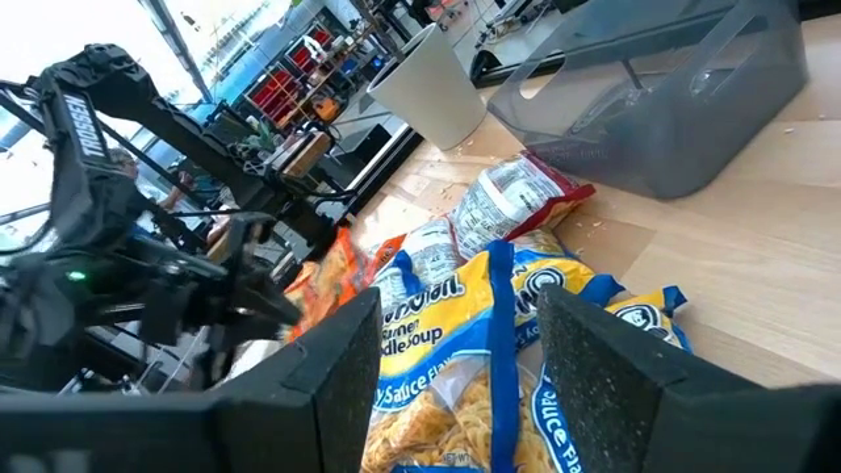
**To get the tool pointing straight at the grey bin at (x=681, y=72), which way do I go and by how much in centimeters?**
13.5 cm to the right, 5.7 cm up.

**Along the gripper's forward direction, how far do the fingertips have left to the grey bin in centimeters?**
About 15.8 cm.

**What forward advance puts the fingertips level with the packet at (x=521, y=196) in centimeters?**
About 23.9 cm.

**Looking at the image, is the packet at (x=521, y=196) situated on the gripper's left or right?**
Right.

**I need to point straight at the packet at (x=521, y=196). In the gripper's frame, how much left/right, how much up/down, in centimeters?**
7.1 cm to the right, 3.7 cm down.

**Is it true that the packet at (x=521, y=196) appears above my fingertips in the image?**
Yes.

